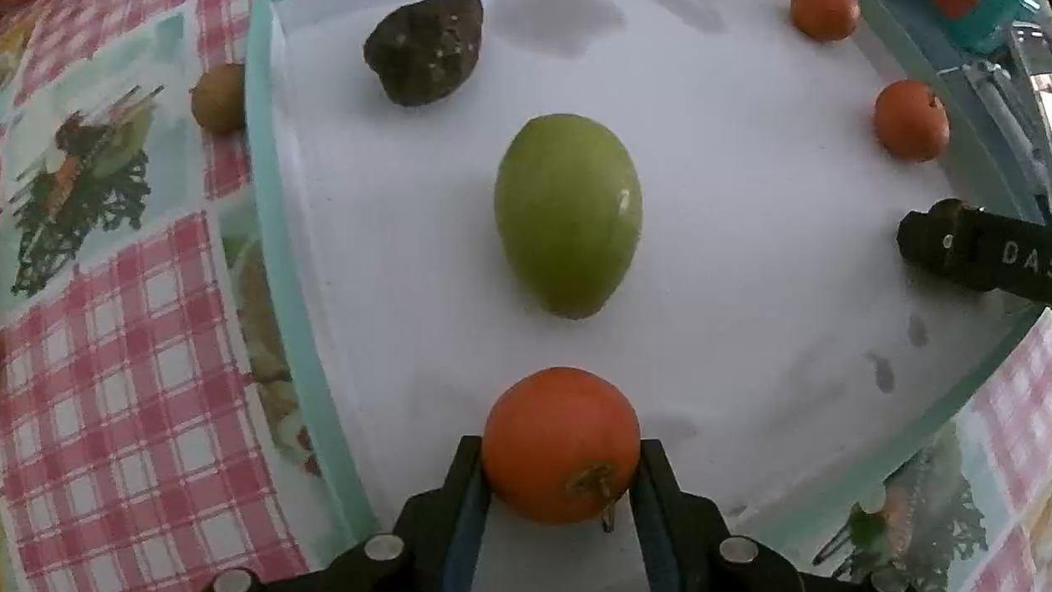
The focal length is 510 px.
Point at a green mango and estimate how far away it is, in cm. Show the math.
Location: (566, 190)
Endpoints: (568, 114), (568, 317)
Size in the image = 317 − 114 = 203 px
Actual size ≈ 5.3 cm
Depth = focal length × actual size ÷ size in the image = 510 × 5.3 ÷ 203 = 13.3 cm
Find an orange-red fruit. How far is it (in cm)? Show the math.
Location: (561, 436)
Endpoints: (505, 501), (617, 389)
Size in the image = √((617 − 505)² + (501 − 389)²) = 158 px
Actual size ≈ 3.4 cm
Depth = focal length × actual size ÷ size in the image = 510 × 3.4 ÷ 158 = 11.0 cm
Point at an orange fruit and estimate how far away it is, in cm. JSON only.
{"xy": [825, 9], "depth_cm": 19.6}
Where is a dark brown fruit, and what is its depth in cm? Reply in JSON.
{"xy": [421, 50], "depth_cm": 13.5}
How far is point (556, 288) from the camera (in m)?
0.127
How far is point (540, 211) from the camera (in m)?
0.122
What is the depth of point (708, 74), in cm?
18.9
